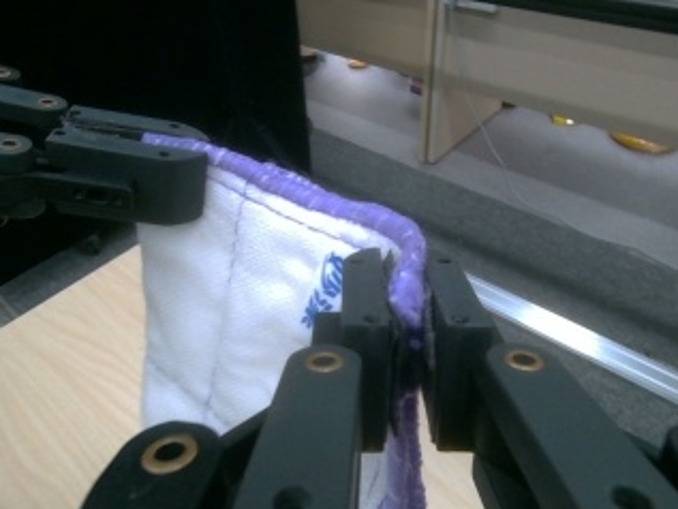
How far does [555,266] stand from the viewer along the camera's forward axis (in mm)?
1386

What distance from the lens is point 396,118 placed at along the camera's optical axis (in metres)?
2.095

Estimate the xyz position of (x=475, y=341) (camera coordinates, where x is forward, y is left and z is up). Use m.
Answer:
(0.073, -0.022, -0.014)

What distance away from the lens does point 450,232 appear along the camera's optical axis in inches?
60.21

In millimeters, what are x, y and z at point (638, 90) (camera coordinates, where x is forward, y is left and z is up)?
(1226, -810, 443)

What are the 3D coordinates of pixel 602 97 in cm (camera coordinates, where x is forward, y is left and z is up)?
(130.0, -75.2, 45.0)

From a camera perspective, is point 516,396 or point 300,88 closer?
point 516,396

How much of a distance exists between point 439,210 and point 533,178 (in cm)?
40.9

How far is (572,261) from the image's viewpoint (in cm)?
139.6

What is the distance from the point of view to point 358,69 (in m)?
2.508

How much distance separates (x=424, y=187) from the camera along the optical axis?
5.632 ft

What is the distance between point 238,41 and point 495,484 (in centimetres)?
149.5

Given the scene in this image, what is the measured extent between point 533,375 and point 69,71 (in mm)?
1341

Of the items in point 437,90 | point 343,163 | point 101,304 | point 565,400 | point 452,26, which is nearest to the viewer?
point 565,400

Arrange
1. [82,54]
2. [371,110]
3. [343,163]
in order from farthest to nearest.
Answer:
1. [371,110]
2. [343,163]
3. [82,54]

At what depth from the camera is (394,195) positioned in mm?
1689

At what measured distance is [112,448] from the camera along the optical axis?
42.2 cm

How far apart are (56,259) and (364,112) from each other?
4.570 feet

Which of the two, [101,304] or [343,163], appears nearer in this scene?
[101,304]

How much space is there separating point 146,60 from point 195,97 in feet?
0.599

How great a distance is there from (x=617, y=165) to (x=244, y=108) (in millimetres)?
1392

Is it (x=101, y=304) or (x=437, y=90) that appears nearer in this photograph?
(x=101, y=304)

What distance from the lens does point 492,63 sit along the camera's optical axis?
4.795ft
